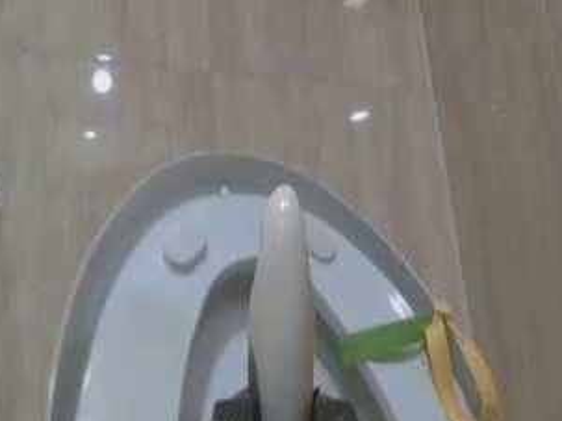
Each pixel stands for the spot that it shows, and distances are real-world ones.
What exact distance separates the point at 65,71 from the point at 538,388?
720mm

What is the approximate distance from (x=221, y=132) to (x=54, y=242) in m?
0.261

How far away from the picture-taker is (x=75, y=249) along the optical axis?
726 mm

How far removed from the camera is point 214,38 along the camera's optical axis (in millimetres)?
914

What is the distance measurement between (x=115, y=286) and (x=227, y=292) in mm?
96

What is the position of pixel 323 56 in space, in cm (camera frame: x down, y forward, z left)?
(-18.6, 98.8, -6.7)

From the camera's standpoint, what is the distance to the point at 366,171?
95.9 cm

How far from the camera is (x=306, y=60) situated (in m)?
0.973

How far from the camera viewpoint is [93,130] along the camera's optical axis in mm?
789

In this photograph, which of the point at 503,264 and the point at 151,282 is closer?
the point at 151,282

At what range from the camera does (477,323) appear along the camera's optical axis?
952 millimetres

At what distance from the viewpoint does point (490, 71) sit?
93.9cm

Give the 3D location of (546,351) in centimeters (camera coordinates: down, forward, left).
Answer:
(14.5, 83.6, -36.1)

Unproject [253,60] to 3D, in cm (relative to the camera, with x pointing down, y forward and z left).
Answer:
(-17.2, 93.2, 4.4)

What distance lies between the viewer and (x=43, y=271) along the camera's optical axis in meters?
0.709

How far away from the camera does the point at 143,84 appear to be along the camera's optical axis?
2.757ft

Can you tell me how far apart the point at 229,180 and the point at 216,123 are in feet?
0.914

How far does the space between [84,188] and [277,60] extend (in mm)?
344

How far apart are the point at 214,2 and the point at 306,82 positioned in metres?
0.170
